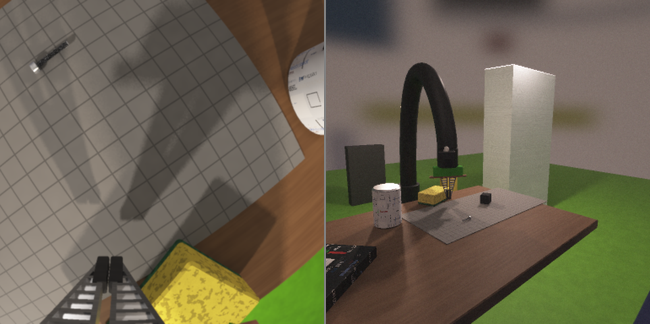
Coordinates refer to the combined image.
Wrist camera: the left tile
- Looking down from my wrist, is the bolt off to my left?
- yes
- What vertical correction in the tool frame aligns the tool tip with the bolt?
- You need 0.138 m up.
